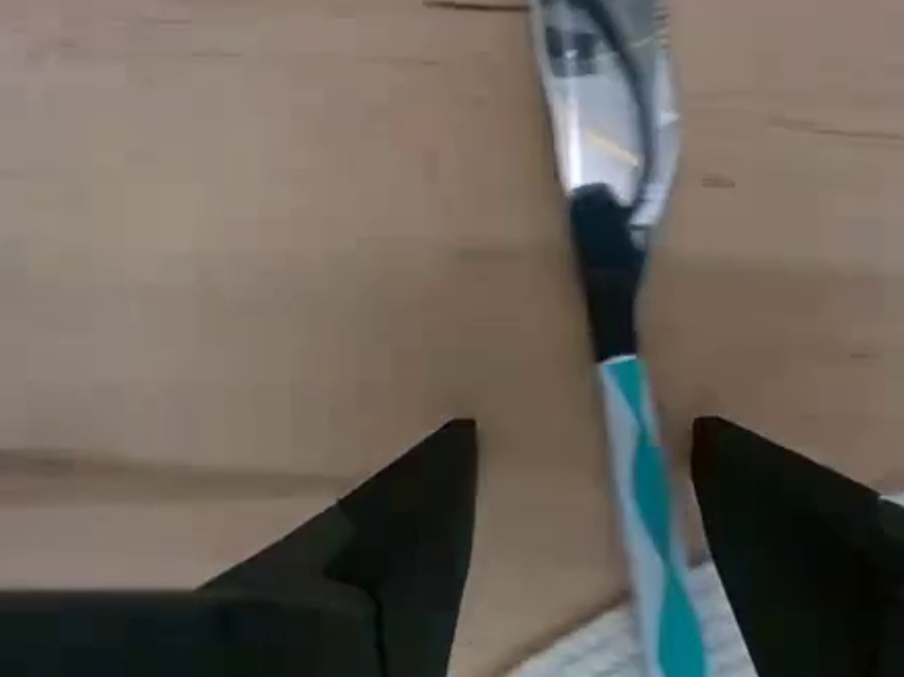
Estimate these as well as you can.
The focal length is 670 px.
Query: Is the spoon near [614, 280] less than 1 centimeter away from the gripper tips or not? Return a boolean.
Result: false
